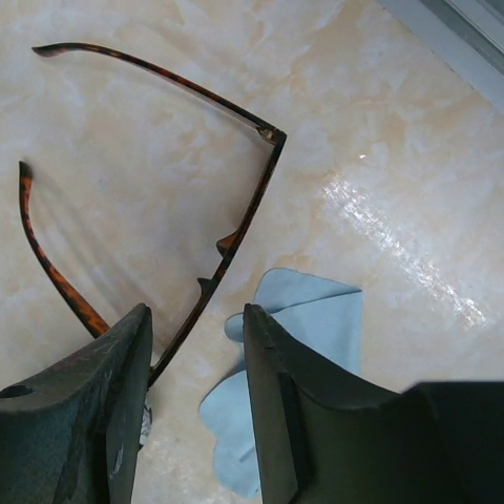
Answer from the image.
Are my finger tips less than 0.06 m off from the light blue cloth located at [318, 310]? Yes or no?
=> no
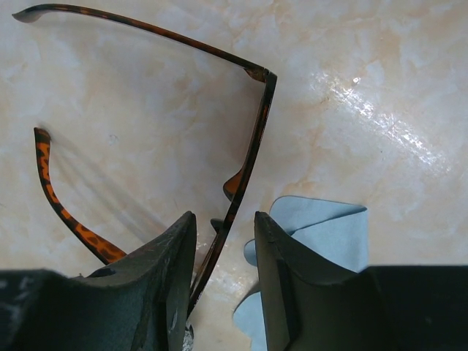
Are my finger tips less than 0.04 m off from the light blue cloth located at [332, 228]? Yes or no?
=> no
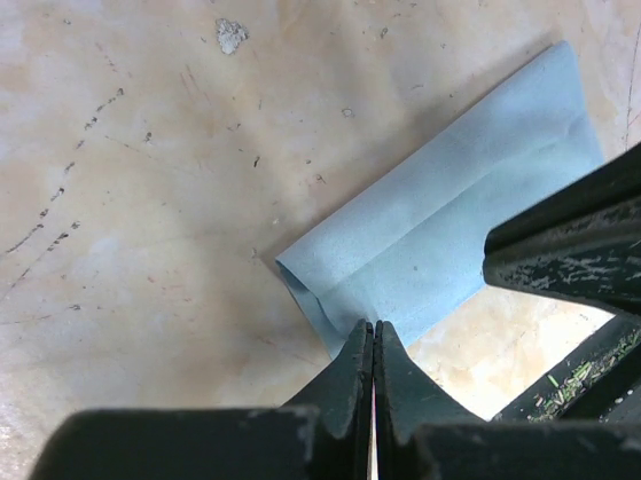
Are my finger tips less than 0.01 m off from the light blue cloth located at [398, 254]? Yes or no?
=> no
